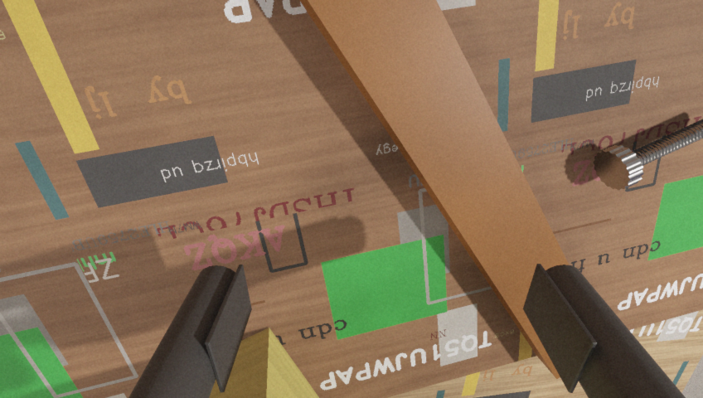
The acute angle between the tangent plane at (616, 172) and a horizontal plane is 90 deg.
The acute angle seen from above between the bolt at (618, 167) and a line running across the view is 22 deg.
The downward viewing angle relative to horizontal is 66 deg.
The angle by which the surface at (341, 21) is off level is 0 deg.
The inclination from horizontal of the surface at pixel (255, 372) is 90 deg.
